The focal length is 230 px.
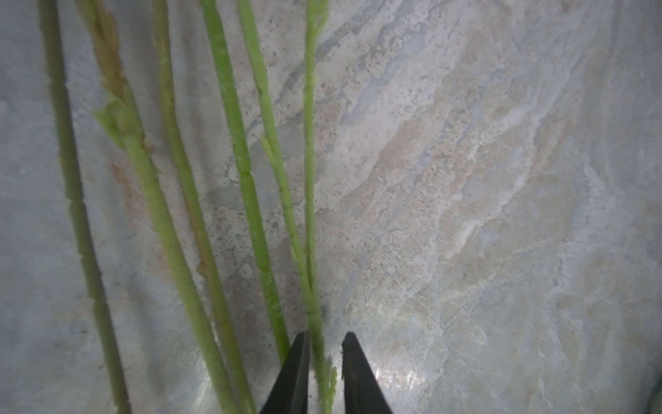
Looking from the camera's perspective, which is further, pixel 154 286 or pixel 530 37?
pixel 530 37

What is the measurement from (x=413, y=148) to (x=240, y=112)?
0.282ft

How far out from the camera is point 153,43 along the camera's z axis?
0.097m

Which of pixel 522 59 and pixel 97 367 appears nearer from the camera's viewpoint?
pixel 97 367

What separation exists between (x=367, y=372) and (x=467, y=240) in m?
0.089

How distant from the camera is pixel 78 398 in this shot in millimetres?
92

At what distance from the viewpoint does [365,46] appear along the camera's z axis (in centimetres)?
11.5

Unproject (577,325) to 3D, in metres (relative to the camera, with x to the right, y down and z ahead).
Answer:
(0.152, 0.063, 0.139)

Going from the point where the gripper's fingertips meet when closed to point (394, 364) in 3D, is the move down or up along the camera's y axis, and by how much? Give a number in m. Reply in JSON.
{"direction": "down", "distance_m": 0.021}

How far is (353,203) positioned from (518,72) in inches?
4.73

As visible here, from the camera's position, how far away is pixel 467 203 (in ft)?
0.410

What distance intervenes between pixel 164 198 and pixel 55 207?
4.0cm

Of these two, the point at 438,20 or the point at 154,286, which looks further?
the point at 438,20

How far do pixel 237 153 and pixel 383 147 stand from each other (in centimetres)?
7.0

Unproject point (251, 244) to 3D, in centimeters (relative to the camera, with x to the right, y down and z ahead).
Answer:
(-3.3, 1.3, 10.4)

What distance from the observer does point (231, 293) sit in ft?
0.336

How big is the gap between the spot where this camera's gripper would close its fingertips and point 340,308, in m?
0.021

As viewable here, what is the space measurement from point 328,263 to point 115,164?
9.8 centimetres

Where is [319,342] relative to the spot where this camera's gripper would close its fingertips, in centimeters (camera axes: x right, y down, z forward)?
(-0.2, 0.7, 1.6)

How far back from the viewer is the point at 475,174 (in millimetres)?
126

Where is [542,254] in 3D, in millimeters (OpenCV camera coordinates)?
(126, 23, 134)

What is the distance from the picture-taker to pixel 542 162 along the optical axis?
13.4cm

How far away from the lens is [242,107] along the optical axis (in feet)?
0.340

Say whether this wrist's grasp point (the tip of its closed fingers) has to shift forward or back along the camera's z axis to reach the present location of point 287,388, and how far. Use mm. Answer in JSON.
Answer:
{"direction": "back", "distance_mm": 29}

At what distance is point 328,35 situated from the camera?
0.111 meters
